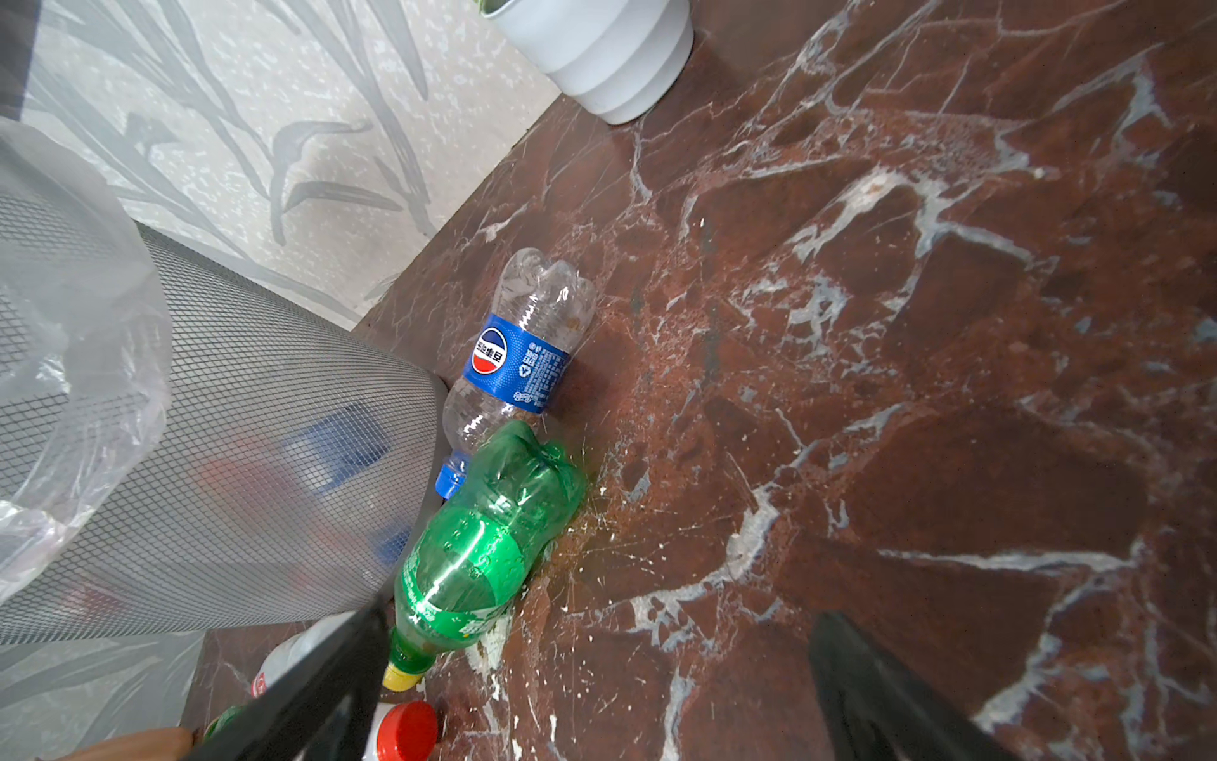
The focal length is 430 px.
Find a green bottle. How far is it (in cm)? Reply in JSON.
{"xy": [513, 505], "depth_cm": 21.3}
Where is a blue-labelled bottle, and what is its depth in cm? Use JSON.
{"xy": [542, 307], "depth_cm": 24.7}
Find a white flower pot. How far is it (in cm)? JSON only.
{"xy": [610, 49], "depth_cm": 28.5}
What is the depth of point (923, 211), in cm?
17.9
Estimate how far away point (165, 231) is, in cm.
52.5
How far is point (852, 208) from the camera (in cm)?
19.9
